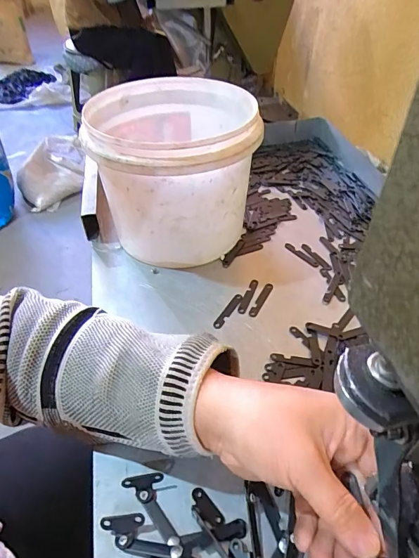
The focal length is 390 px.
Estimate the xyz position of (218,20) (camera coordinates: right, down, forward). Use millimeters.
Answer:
(47, -1280, 1949)

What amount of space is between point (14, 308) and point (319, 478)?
0.259 metres

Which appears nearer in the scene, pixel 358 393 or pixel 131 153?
pixel 358 393

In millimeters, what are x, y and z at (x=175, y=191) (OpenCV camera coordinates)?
(-33, -85, 383)

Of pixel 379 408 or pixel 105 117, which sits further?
pixel 105 117

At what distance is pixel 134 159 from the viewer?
358 millimetres

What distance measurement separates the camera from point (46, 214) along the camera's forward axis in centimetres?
188.9

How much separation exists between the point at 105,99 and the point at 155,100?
0.242ft

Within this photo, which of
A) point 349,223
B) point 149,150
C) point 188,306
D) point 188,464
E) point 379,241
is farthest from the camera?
point 349,223

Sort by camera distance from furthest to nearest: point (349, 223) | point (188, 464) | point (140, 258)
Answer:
point (349, 223) > point (140, 258) > point (188, 464)

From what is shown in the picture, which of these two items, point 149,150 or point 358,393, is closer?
point 358,393

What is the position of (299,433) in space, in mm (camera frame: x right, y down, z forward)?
(50, 86, 218)

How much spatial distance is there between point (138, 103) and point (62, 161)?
67.01 inches

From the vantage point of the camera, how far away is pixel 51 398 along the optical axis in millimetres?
283

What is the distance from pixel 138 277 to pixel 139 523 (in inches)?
9.98

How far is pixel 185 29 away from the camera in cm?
242.0

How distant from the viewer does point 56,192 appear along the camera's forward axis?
1.955 meters

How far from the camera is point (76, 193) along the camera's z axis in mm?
1933

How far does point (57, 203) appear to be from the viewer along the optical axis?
1.908 m

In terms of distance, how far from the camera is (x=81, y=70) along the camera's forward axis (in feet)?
7.803

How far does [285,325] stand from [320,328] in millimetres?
34

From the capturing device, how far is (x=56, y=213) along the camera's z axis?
1891 millimetres

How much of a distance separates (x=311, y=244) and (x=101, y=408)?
0.326 metres
